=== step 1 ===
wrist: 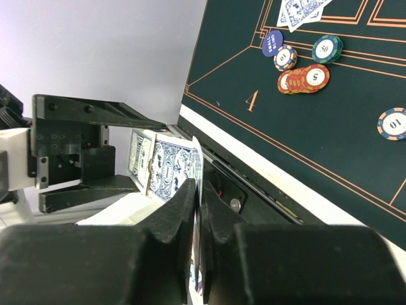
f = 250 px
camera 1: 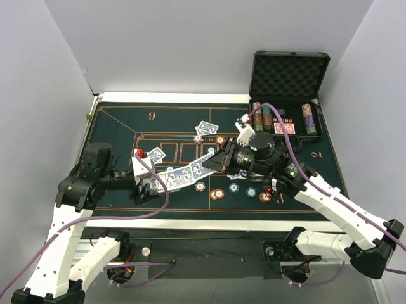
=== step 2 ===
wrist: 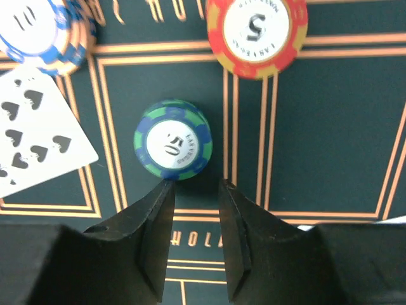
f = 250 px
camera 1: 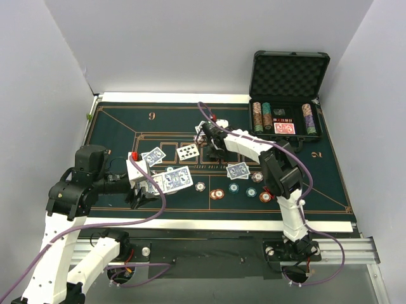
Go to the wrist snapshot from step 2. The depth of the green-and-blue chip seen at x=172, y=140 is 12.5 cm.
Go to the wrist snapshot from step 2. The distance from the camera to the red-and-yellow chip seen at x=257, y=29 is 10.0 cm.
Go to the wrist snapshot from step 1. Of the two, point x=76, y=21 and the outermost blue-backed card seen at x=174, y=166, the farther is point x=76, y=21.
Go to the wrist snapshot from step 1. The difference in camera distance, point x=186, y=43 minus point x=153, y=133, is 45.6 cm.
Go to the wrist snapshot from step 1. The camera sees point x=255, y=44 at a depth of 50.6 cm.
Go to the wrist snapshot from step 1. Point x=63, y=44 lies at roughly 56.5 cm from the camera.
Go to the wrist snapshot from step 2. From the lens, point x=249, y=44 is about 10.2 cm away.
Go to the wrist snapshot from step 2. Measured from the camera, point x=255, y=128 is 13.6 cm away.
